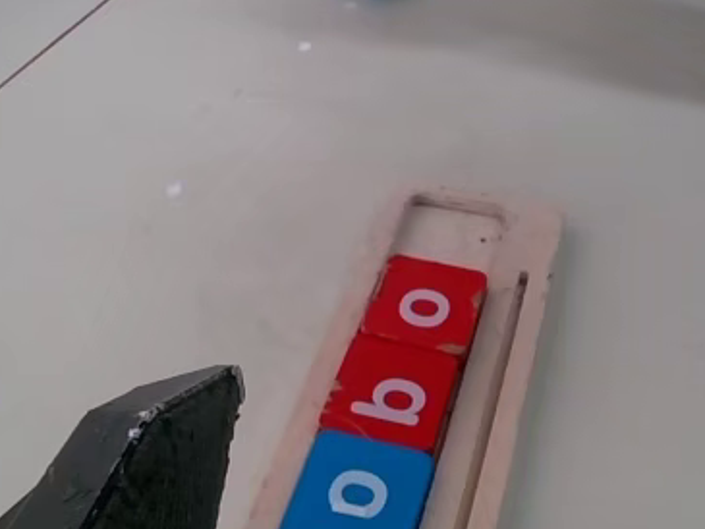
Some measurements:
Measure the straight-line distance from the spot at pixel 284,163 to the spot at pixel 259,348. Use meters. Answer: 0.080 m.
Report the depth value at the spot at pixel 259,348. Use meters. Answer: 0.226 m.
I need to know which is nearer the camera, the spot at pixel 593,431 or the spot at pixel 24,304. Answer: The spot at pixel 593,431.
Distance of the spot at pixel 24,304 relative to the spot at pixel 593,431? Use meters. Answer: 0.175 m.
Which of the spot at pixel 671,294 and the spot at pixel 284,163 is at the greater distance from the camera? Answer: The spot at pixel 284,163.
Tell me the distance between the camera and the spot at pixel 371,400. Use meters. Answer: 0.201 m.
